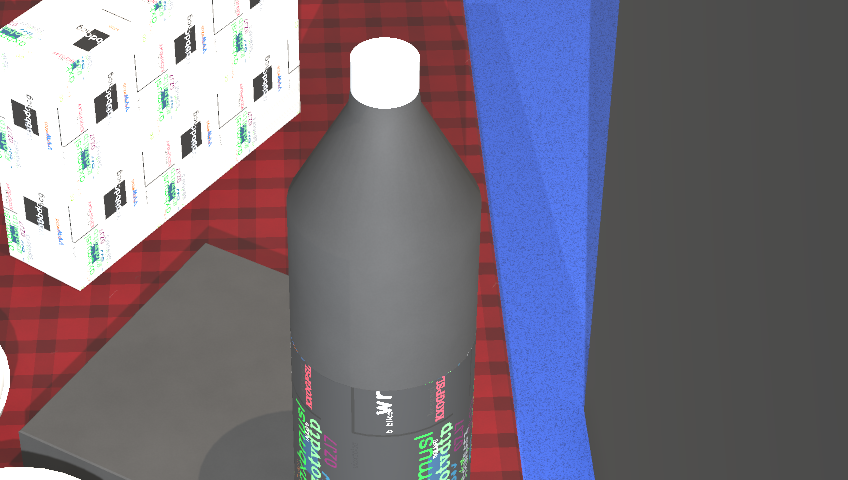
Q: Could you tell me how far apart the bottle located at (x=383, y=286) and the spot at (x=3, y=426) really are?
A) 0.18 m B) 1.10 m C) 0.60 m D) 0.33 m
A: D
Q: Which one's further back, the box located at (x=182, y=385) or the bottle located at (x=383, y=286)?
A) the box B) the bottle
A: A
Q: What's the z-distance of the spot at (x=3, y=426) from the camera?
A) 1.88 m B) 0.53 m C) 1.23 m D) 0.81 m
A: C
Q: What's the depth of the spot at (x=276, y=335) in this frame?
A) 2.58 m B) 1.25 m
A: B
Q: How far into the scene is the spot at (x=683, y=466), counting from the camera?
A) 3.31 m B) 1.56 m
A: B
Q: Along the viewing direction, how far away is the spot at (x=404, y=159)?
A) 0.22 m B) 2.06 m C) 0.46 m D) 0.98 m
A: D
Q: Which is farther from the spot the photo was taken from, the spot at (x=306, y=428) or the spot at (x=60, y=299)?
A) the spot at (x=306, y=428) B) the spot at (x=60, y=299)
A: B
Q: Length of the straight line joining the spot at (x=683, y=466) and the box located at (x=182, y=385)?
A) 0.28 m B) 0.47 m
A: B
